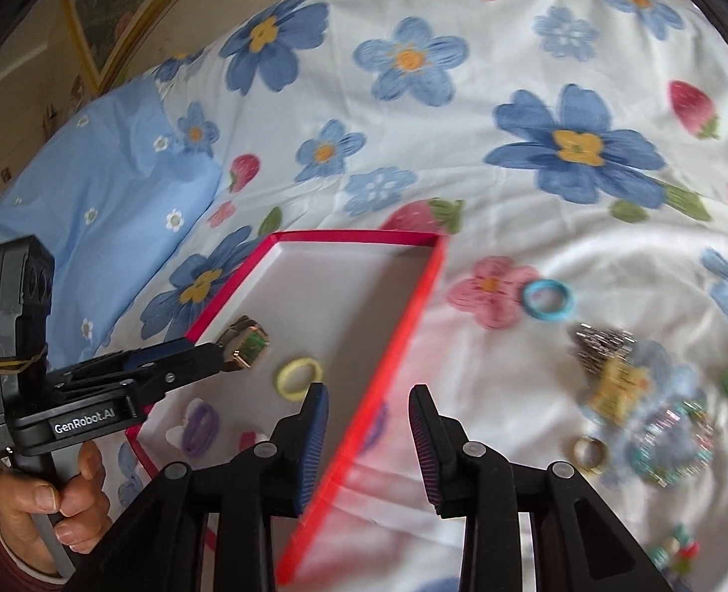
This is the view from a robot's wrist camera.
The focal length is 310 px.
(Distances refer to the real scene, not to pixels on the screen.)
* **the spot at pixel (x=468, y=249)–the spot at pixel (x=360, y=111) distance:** 33.9 cm
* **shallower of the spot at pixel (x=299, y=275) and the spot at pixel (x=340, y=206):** The spot at pixel (x=299, y=275)
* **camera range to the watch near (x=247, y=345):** 24.5 cm
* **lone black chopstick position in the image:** Not visible
